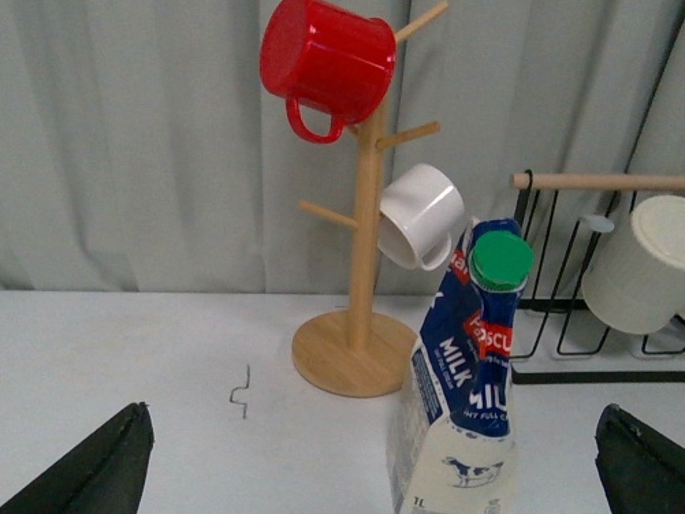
From the viewpoint of this photo, the point at x=306, y=274 is 24.0 inches away.
From the viewpoint of this photo, the point at x=630, y=29 is 18.8 inches away.
From the viewpoint of this photo, the milk located at x=465, y=395 is 12.1 inches away.
From the viewpoint of this photo, the point at x=462, y=454 is 12.5 inches away.
From the viewpoint of this photo, the point at x=213, y=203 is 21.7 inches away.
From the viewpoint of this photo, the point at x=146, y=179 is 20.8 inches away.
